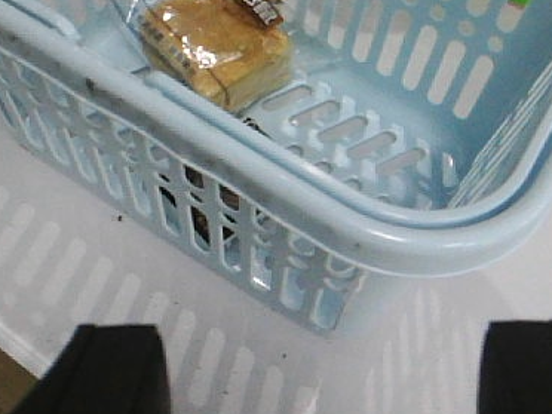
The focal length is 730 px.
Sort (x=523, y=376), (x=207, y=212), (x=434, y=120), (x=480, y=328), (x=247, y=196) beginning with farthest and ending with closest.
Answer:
(x=434, y=120) > (x=480, y=328) > (x=207, y=212) > (x=247, y=196) > (x=523, y=376)

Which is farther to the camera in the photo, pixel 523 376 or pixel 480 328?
pixel 480 328

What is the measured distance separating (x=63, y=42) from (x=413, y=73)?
0.267 meters

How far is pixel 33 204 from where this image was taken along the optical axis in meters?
0.434

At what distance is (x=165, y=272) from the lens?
42.0 centimetres

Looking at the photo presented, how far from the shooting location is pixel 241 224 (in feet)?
1.079

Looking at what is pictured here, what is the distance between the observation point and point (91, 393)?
93 millimetres

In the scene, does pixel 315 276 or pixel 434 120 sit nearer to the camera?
pixel 315 276

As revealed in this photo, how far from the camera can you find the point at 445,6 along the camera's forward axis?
40.6 cm

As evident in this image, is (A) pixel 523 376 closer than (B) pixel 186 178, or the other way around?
(A) pixel 523 376

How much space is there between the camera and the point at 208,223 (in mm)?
381

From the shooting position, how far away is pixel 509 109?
408 mm

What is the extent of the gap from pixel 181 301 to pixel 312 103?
16.0 cm

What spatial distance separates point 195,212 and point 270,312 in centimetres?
7.6

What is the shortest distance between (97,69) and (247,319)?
19.7 centimetres

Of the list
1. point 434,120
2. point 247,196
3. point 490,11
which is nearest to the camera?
point 247,196

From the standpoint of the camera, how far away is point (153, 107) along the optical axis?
0.812 ft

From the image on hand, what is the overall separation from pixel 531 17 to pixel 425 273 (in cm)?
20.1

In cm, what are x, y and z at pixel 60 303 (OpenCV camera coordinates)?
(-11.7, 5.2, 40.6)

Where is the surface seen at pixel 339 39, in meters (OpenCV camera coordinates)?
(0.041, -0.109, 0.472)

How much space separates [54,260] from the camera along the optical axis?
417mm

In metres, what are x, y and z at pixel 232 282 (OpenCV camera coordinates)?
(-0.025, 0.043, 0.417)

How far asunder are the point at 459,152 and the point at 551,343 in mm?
377
